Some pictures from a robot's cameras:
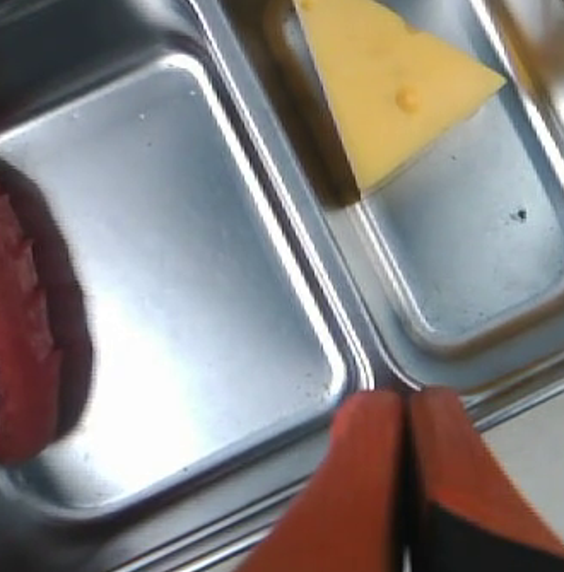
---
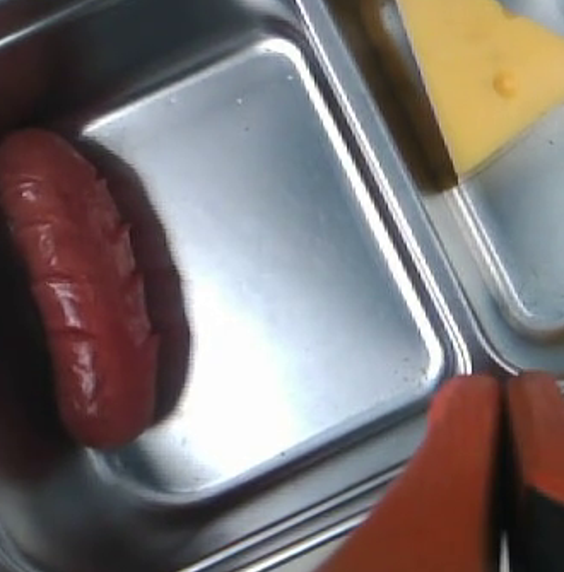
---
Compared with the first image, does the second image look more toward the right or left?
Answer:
Left
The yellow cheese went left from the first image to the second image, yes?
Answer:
No
